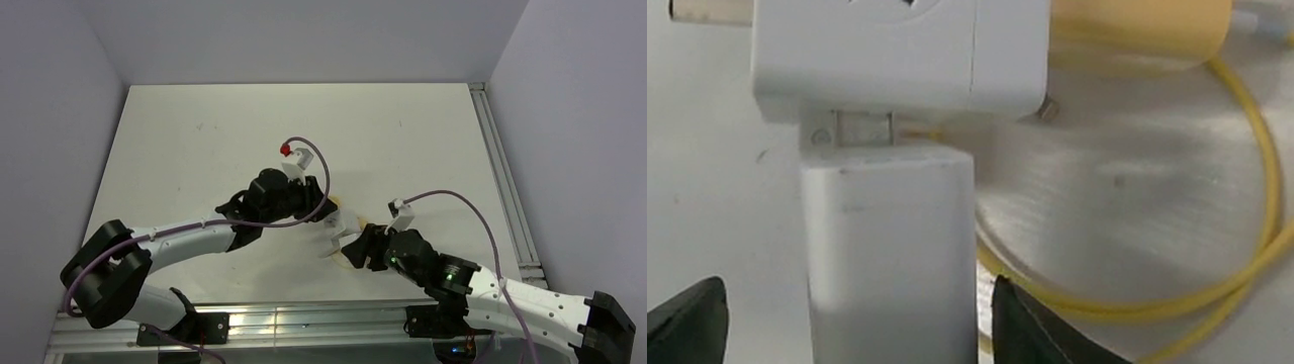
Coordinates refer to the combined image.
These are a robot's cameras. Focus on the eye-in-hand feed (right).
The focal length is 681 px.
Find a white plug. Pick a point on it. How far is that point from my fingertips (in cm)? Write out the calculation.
Where the fingertips would meet: at (855, 296), depth ≈ 14.9 cm
White plug: at (892, 302), depth ≈ 12.9 cm
Forward = object depth − fingertip depth = 12.9 − 14.9 = -2.0 cm
Right of the fingertips ≈ 0.8 cm
Down from the fingertips ≈ -0.1 cm
Total distance = √(forward² + right² + down²) = √((-2.0)² + 0.8² + (-0.1)²) = 2.2 cm
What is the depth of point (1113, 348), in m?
0.193
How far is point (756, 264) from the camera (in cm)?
28.3
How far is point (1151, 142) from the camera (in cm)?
19.0
